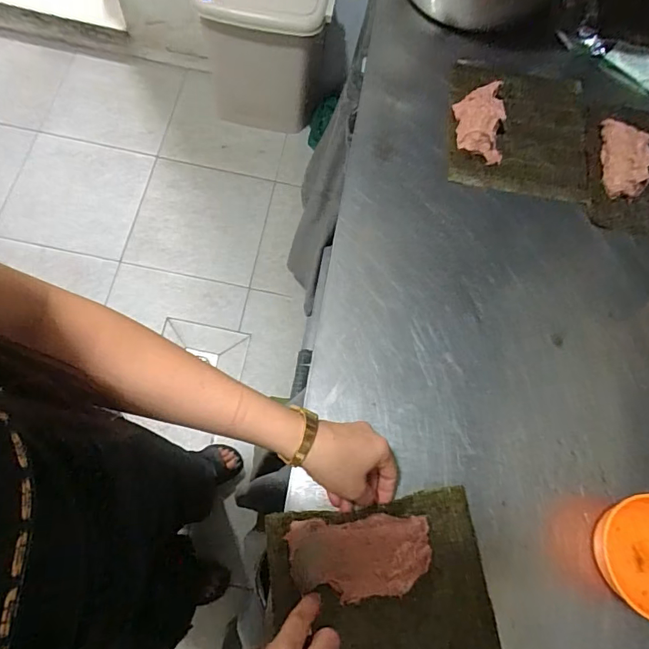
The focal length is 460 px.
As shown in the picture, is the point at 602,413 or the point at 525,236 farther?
the point at 525,236

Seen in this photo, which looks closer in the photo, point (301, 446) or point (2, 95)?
point (301, 446)

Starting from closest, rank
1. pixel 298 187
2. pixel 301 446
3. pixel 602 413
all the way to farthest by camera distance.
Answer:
1. pixel 301 446
2. pixel 602 413
3. pixel 298 187

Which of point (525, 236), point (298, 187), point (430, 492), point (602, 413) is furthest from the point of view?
point (298, 187)

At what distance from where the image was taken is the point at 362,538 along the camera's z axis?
1.370 ft

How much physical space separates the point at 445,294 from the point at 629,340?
21.1 cm

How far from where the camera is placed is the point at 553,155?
24.48 inches

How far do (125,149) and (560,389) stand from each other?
1463 mm

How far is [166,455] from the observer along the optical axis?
3.754 ft

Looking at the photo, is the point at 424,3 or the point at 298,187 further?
the point at 298,187

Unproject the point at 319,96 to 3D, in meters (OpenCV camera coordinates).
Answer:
(-0.020, -0.713, 1.457)

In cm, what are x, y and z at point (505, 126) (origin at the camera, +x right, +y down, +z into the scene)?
(23.2, -25.4, 60.8)

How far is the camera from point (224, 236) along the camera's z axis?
4.689 feet

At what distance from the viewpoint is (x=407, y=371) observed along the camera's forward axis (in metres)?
0.504

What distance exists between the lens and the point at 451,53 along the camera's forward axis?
665 mm

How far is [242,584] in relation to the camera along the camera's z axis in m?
1.115

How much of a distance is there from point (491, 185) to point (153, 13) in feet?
4.554

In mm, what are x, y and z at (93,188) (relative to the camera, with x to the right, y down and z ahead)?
(-730, -427, 1425)

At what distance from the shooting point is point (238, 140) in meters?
1.554

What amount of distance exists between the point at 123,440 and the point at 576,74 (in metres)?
1.155

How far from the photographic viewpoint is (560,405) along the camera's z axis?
19.86 inches

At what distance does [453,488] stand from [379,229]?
0.296m

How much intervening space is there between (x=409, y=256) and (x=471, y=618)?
0.370 meters
